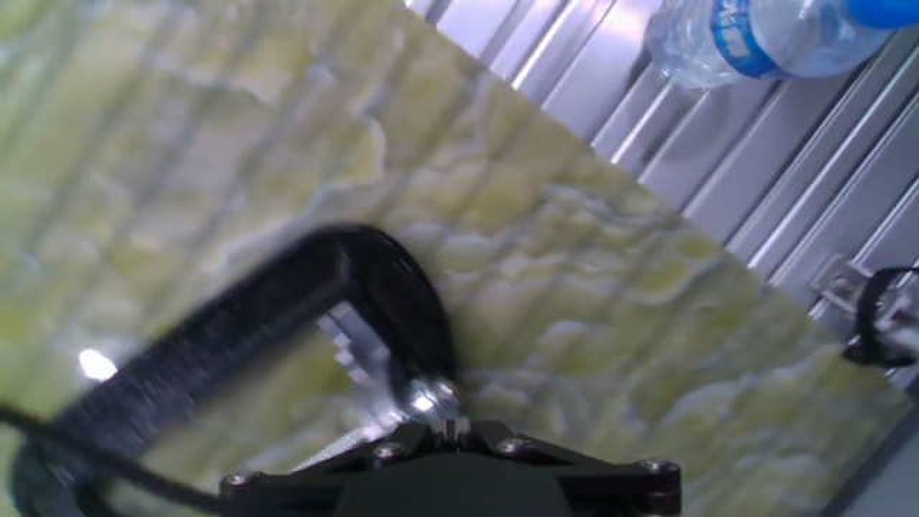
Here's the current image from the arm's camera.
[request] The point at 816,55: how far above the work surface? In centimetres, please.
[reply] approx. 13.1 cm
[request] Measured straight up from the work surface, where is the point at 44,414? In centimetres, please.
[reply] approx. 0.0 cm
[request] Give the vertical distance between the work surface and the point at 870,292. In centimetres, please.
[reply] approx. 3.1 cm
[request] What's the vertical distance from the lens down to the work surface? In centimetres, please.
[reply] approx. 39.5 cm
